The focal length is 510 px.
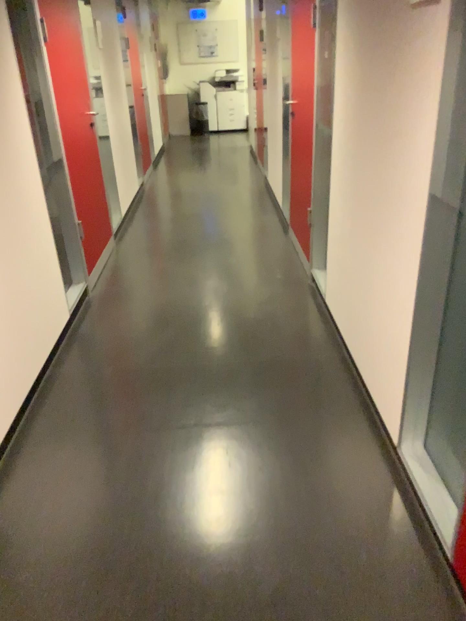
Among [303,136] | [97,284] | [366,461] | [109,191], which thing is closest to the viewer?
[366,461]

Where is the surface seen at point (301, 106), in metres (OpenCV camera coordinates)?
(0.46, -1.31, 3.38)

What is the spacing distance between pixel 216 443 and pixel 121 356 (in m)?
0.89

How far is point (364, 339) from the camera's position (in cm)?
213

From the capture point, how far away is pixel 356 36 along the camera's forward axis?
207cm

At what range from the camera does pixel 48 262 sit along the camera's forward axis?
262cm

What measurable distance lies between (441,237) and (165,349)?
5.48 feet

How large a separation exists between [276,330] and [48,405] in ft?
4.15

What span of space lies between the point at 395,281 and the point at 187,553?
1.12 meters

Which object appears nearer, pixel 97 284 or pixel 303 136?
pixel 303 136

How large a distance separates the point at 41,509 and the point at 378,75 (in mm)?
1940

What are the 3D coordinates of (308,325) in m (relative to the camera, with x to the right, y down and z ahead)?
(0.44, 0.12, 2.91)

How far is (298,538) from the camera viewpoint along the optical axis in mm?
1631

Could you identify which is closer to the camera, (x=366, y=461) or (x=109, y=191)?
(x=366, y=461)

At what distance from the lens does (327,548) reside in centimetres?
159

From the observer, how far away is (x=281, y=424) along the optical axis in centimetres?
214

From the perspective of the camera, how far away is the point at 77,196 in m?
3.38

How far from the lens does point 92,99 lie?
3.77 metres

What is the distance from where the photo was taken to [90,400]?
2348 mm

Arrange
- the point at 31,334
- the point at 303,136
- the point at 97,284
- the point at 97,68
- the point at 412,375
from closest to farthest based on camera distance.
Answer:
the point at 412,375 < the point at 31,334 < the point at 303,136 < the point at 97,284 < the point at 97,68

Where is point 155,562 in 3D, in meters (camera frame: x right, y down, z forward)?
(-0.24, 0.80, 1.57)

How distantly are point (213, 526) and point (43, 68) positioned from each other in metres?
2.49
